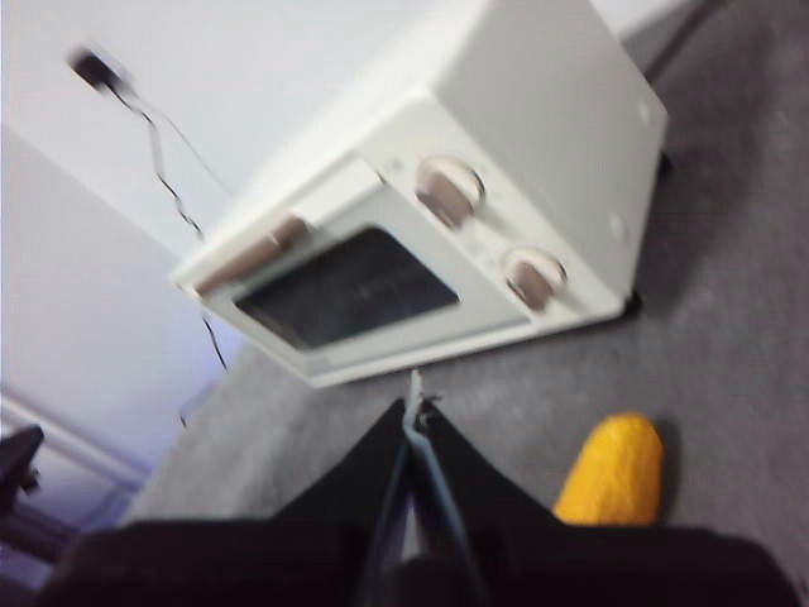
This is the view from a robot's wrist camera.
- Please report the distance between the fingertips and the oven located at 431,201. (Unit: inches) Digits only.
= 7.1
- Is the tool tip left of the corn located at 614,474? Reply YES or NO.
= YES
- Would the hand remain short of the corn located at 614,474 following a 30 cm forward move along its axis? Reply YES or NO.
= NO
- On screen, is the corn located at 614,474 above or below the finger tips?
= below
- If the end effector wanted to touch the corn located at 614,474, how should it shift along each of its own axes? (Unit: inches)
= right by 3.8, down by 4.0, forward by 4.3
